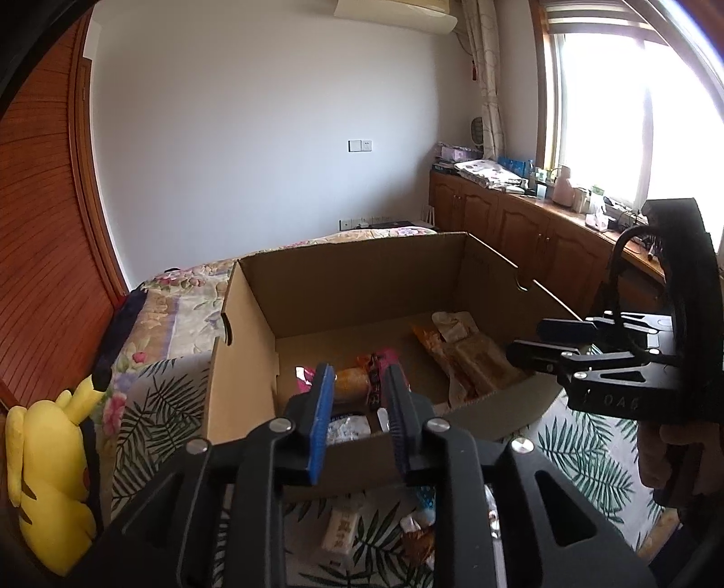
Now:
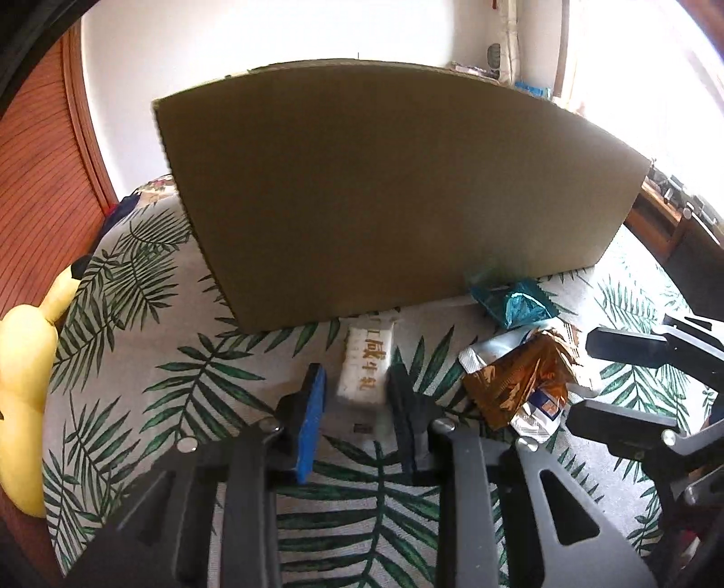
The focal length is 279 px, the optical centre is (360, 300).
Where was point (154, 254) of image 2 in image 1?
[184, 424]
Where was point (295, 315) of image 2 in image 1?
[297, 500]
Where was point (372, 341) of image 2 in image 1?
[344, 521]
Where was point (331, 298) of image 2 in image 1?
[318, 495]
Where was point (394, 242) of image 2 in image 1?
[351, 479]
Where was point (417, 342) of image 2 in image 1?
[374, 513]
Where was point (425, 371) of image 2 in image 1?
[377, 531]
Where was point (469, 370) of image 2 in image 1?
[407, 530]
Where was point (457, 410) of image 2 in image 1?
[396, 552]
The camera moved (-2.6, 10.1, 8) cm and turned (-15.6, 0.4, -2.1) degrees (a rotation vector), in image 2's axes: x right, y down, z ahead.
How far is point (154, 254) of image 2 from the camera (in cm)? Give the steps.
In image 1: (184, 424)
Lens distortion: too large to triangulate
Depth ≈ 18.9 cm
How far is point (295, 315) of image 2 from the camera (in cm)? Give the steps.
In image 1: (297, 500)
Lens distortion: too large to triangulate
Depth ≈ 13.8 cm
